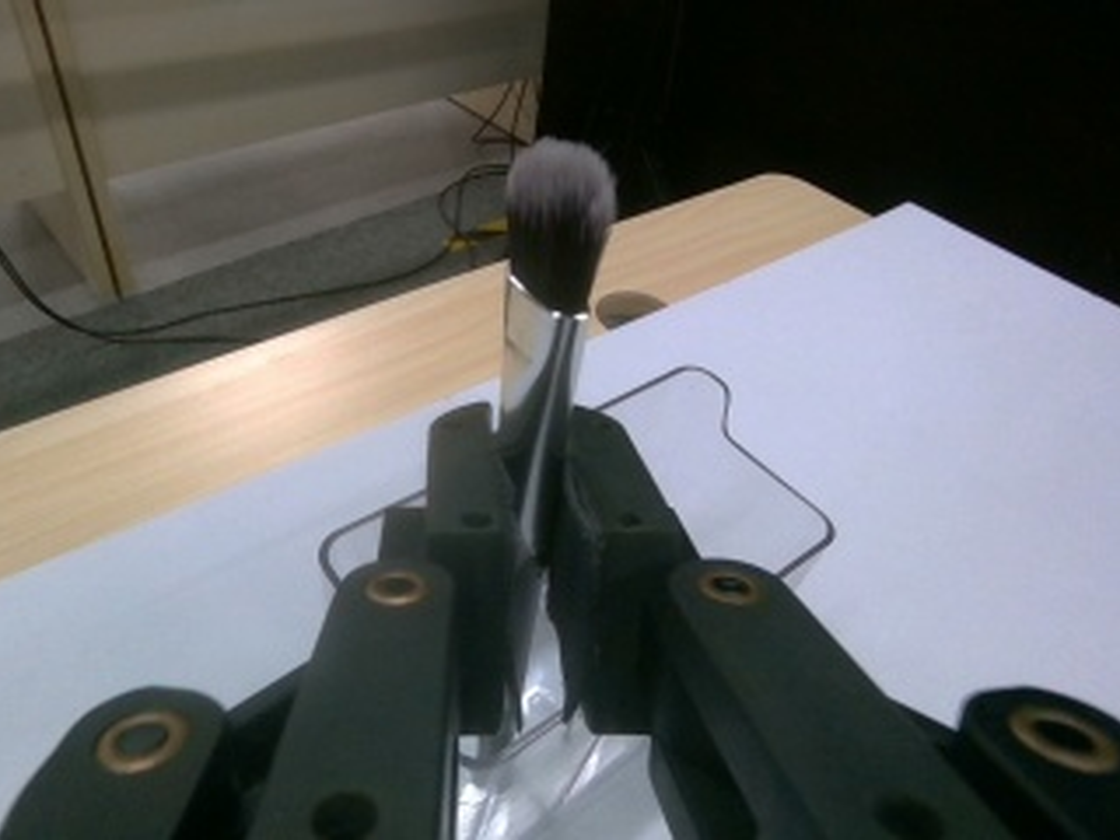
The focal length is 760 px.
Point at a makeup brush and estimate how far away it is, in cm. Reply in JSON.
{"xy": [558, 194], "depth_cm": 7.6}
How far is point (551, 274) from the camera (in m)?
0.080
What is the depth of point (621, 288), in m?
0.465
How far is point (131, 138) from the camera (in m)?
1.266
